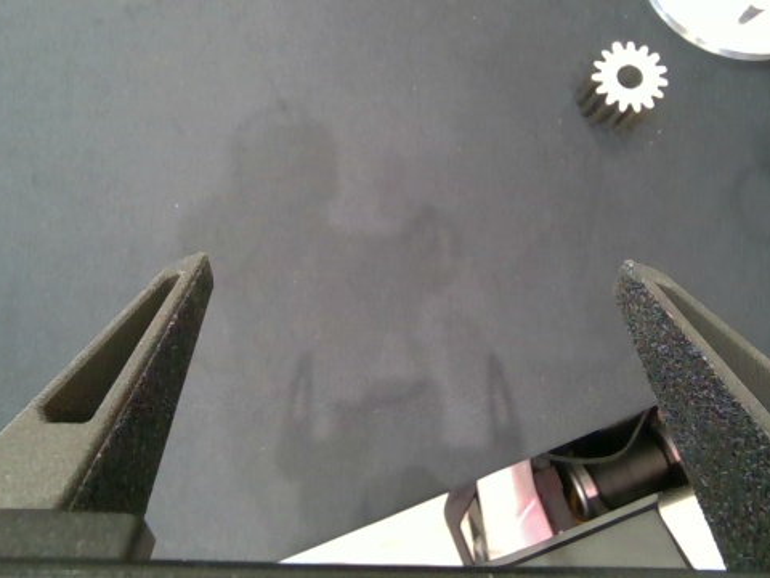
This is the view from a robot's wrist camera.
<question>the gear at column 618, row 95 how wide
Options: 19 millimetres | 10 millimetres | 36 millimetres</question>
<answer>36 millimetres</answer>
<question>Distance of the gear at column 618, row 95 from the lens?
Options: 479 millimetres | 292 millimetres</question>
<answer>292 millimetres</answer>
